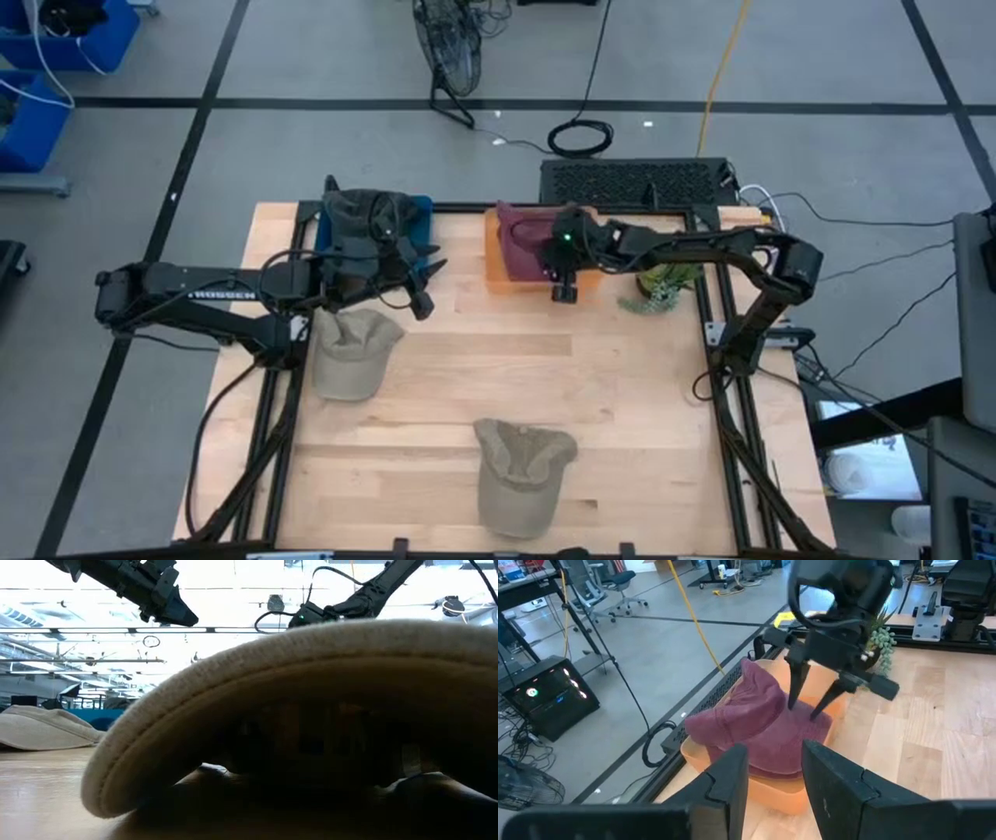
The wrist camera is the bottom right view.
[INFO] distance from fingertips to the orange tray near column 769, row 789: 0.194 m
